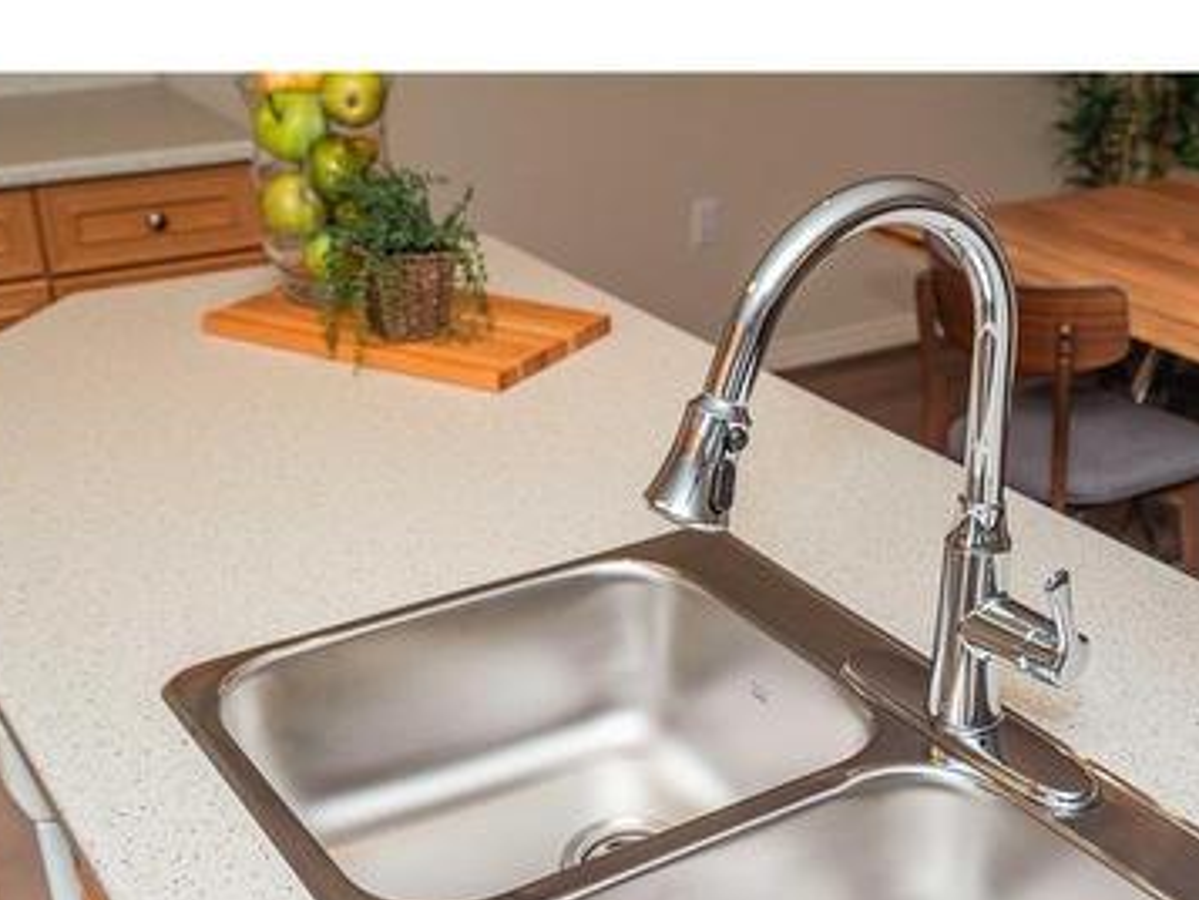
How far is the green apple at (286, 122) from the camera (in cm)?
188.0
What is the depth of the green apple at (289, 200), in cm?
190.6
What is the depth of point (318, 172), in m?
1.888
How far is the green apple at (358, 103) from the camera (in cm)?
187.5
